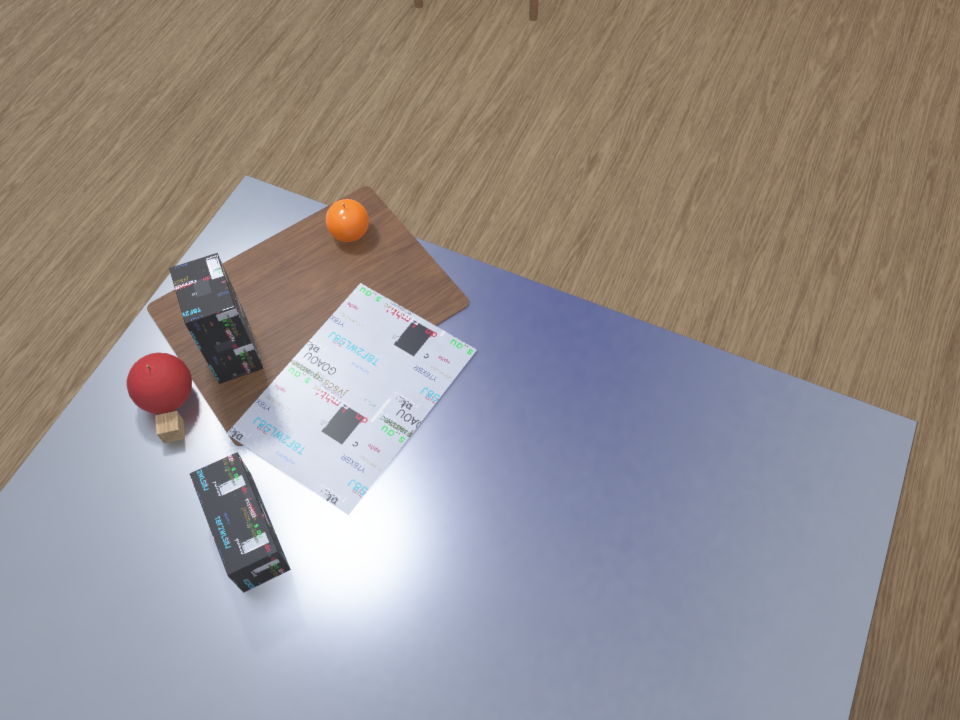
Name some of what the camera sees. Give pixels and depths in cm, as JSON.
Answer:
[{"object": "box", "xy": [215, 318], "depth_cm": 108.4}]

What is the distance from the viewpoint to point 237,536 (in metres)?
1.022

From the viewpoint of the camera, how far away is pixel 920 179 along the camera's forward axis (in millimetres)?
2452

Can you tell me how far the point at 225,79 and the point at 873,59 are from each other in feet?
6.630

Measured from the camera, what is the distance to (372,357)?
4.024 ft

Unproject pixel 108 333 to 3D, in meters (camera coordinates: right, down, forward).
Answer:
(-0.956, -0.068, 2.220)

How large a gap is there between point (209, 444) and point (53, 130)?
1.859 metres

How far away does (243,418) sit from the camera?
118.0 centimetres

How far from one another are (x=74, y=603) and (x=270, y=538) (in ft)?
0.882

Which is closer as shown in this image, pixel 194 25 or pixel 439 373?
pixel 439 373

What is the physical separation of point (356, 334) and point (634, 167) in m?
1.480

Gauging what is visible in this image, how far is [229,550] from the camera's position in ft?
3.325

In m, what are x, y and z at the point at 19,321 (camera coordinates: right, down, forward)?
(-1.197, -0.100, 2.241)

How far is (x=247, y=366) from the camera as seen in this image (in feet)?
3.931

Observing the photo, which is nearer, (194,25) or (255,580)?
(255,580)

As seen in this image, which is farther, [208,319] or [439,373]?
[439,373]

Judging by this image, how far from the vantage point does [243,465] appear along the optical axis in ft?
3.526

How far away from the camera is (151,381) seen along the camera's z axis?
112.9 cm
